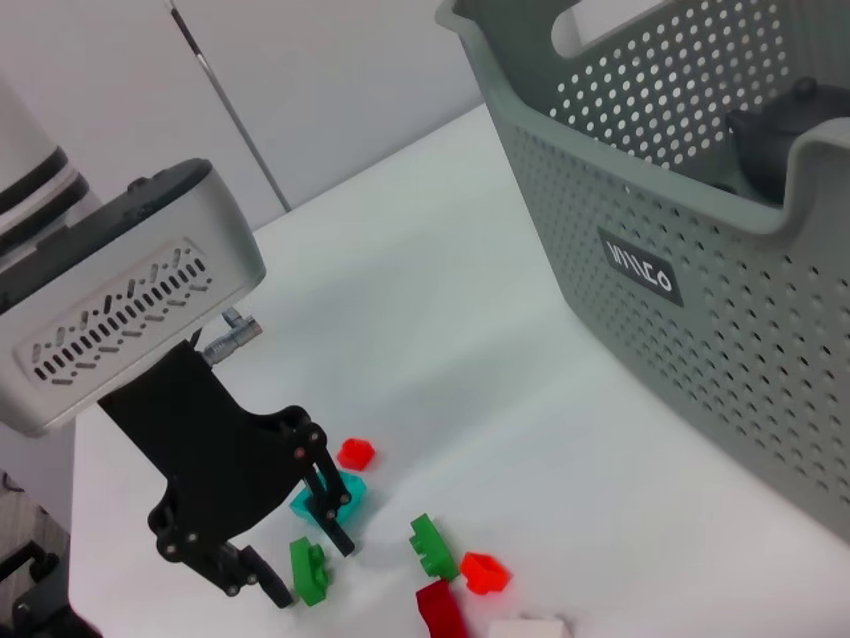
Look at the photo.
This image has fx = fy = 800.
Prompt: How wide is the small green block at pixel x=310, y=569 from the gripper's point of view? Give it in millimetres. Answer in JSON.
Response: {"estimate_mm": 17}

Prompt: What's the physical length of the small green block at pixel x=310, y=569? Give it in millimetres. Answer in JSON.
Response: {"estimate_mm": 33}

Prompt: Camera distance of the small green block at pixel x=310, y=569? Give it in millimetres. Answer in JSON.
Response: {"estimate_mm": 394}

